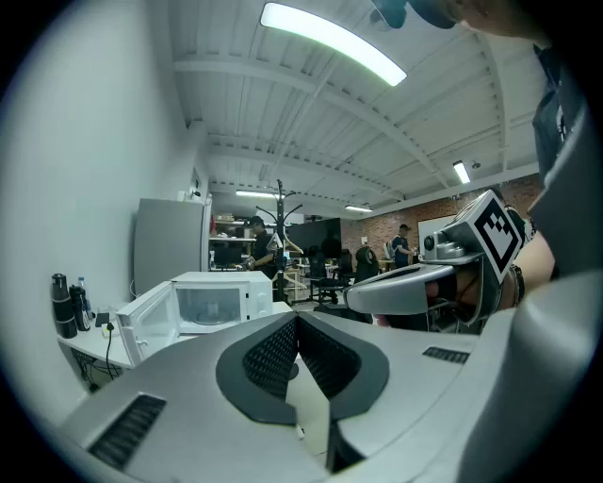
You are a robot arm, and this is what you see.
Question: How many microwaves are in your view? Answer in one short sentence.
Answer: There is one microwave.

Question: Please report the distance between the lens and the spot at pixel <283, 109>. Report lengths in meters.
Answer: Maybe 1.45 metres.

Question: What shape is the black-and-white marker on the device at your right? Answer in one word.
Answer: Square

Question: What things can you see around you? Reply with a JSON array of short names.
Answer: ["microwave", "bottles", "table", "coat rack", "grey cabinet or fridge", "chairs", "people", "ceiling lights", "brick wall", "hand-held gripper with a square black-and-white marker"]

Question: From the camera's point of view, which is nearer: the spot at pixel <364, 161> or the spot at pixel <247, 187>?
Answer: the spot at pixel <364, 161>

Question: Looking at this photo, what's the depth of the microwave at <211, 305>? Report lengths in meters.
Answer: The depth is 0.57 metres.

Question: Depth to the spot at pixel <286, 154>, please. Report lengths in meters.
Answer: 2.42 metres or so.

